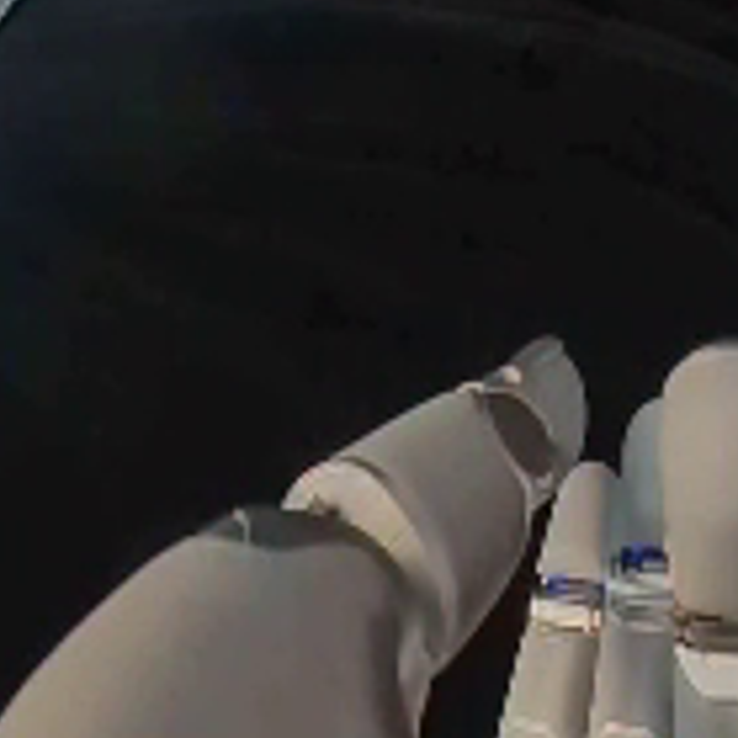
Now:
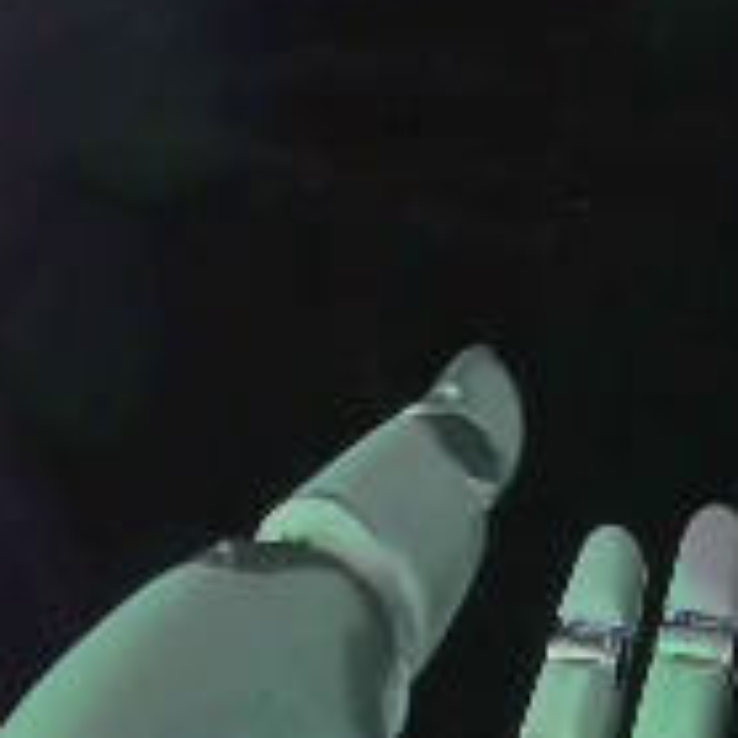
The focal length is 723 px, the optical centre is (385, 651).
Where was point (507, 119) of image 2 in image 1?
[427, 334]
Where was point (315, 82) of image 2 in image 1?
[258, 252]
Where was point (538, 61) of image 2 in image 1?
[466, 286]
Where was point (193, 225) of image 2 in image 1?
[120, 356]
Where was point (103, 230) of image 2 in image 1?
[34, 334]
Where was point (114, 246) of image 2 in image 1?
[41, 353]
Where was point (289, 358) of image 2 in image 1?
[188, 511]
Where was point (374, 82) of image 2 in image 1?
[312, 267]
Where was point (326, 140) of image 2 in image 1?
[258, 311]
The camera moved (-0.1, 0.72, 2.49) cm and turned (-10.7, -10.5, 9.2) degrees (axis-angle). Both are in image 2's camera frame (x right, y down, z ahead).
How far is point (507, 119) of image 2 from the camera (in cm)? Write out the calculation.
Match in image 1: (427, 334)
Lens distortion: too large to triangulate
Depth ≈ 66.5 cm
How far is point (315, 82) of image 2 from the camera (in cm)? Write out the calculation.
Match in image 1: (258, 252)
Lens distortion: too large to triangulate
Depth ≈ 77.3 cm
